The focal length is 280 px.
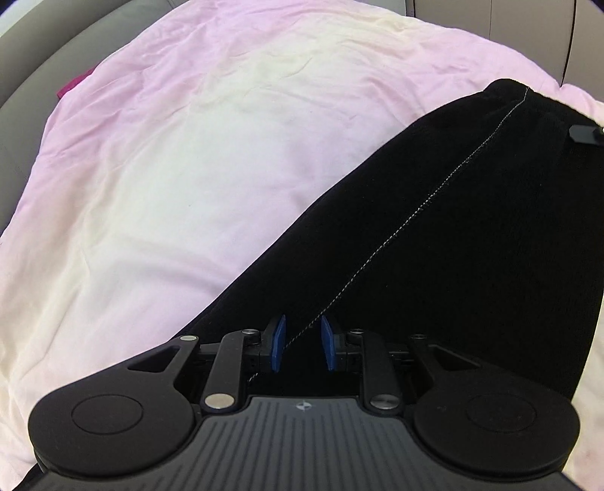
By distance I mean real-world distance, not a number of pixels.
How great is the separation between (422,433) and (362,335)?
5.4 centimetres

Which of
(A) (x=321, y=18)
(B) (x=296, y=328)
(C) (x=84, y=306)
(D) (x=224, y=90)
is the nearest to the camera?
(B) (x=296, y=328)

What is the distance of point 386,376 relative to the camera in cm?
7.1

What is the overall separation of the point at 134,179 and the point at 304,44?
281 millimetres

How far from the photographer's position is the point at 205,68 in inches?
12.70

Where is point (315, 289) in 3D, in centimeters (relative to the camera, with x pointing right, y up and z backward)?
(0.6, -2.1, -15.4)

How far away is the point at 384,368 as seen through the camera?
2.97 inches

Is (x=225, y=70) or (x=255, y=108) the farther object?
(x=225, y=70)

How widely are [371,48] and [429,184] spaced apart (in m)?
0.256

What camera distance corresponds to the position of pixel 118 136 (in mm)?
277

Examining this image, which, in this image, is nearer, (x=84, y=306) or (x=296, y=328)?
(x=296, y=328)

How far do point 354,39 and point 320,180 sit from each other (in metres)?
0.272

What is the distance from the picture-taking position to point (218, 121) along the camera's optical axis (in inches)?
10.24

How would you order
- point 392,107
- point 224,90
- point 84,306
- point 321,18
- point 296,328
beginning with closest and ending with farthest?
point 296,328 → point 84,306 → point 392,107 → point 224,90 → point 321,18

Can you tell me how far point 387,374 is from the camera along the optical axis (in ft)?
0.237

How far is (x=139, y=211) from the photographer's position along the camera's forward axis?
8.94 inches

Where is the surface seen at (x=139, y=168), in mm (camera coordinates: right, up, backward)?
(-176, 88, -254)

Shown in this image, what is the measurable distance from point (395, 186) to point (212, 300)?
0.460 feet

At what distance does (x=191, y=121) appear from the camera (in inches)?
10.69

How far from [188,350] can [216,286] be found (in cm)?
10.0

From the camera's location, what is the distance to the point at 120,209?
0.234 m

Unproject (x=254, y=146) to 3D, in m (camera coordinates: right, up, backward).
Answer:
(-0.044, 0.092, -0.231)

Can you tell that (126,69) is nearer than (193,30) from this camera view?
Yes
